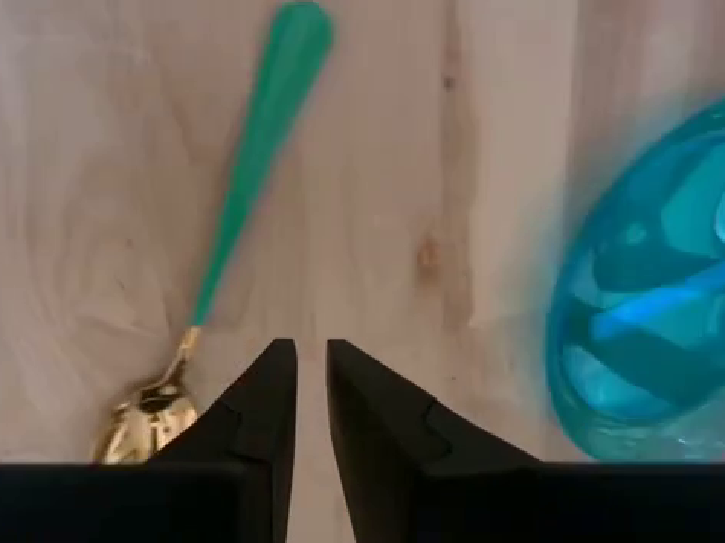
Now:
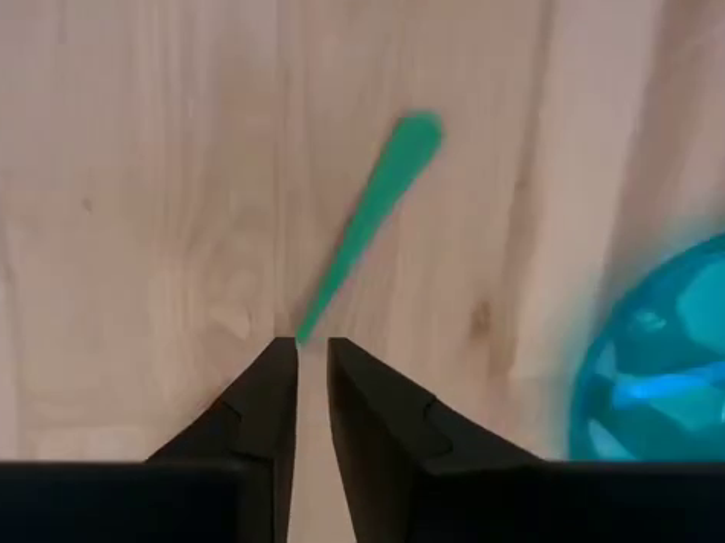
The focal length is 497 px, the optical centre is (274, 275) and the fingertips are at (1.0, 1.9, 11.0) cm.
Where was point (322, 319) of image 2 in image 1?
[221, 289]
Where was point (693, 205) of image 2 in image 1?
[661, 80]
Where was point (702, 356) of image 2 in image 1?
[694, 262]
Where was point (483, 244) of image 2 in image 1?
[413, 168]
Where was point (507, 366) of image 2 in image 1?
[467, 313]
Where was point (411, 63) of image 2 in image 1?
out of view
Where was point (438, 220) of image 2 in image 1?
[351, 142]
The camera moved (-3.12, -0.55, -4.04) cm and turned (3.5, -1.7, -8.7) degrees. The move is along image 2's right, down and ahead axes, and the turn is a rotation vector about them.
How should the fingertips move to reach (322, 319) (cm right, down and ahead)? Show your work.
Same point in image 1: (221, 289)
Lens distortion: small
Without the rotation = (221, 289) rotated by (-3.5, 1.7, 8.7) degrees = (232, 312)
Parallax in x = 232 - 322 = -90 px
Pixels from centre = 232 - 274 = -42 px
Depth = (focal length * move right - pixels from centre * move ahead) / parallax = (497 * (-3.12) - (-42) * (-4.04)) / (-90) = (-1550.64 - 169.68) / (-90) = -1720.32 / (-90) = 19.1 cm
Right of the camera = (x - centre x) * depth / focal length = (322 - 274) * 19.1 / 497 = 1.8 cm
Down from the camera = (y - centre y) * depth / focal length = (319 - 275) * 19.1 / 497 = 1.7 cm
From the fingertips = (right, down, depth) - fingertips = (1.8, 1.7, 19.1) - (1.0, 1.9, 11.0) = (0.8, -0.2, 8.1) cm
Between the fingers? no
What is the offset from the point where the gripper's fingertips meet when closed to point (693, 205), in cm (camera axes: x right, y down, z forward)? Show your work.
Same point in image 1: (661, 80)
Lens distortion: small
Without the rotation = (661, 80) rotated by (-3.5, 1.7, 8.7) degrees = (701, 171)
Parallax in y = 171 - 205 = -34 px
Pixels from centre = 171 - 275 = -104 px
Depth = (focal length * move down - pixels from centre * move ahead) / parallax = (497 * (-0.55) - (-104) * (-4.04)) / (-34) = (-273.35 - 420.16) / (-34) = -693.51 / (-34) = 20.4 cm
Right of the camera ≈ 17.5 cm
Down from the camera ≈ -2.9 cm
From the fingertips = (right, down, depth) - fingertips = (17.5, -2.9, 20.4) - (1.0, 1.9, 11.0) = (16.5, -4.8, 9.4) cm
Between the fingers? no
